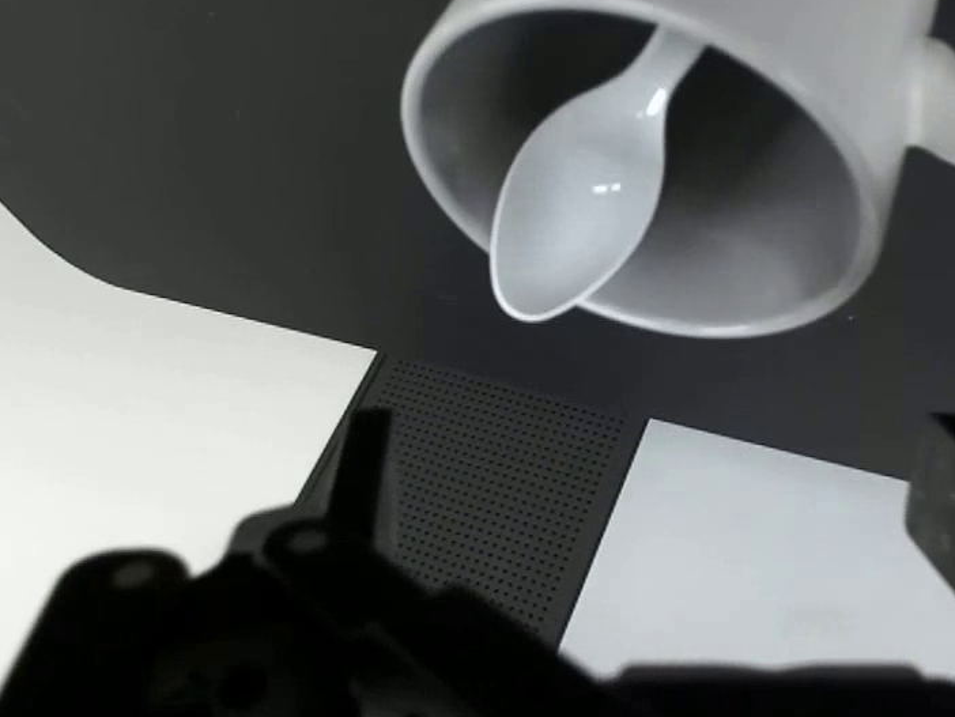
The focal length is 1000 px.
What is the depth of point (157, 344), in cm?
129.7
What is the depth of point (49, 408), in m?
1.281
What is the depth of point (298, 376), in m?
1.240
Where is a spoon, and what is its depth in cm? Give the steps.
Position in the image: (580, 193)
Opposite edges: (527, 140), (656, 204)
Apparent size = sqrt((656 - 527)^2 + (204 - 140)^2) = 144 px
Actual size: about 3.1 cm
Distance = focal length * actual size / apparent size = 1000 * 3.1 / 144 = 21.5 cm
